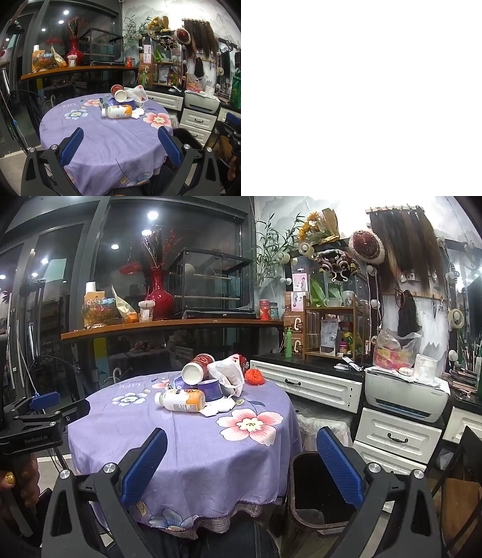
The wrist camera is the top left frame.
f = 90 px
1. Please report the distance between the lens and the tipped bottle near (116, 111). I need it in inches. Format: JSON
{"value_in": 16.4}
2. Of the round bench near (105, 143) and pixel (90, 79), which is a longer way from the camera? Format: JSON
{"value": "pixel (90, 79)"}
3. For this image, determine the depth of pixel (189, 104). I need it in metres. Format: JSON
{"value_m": 0.743}
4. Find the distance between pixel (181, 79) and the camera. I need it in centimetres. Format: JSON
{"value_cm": 100.4}
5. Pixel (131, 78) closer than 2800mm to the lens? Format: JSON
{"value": true}
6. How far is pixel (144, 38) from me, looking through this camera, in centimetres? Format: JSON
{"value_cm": 122.0}
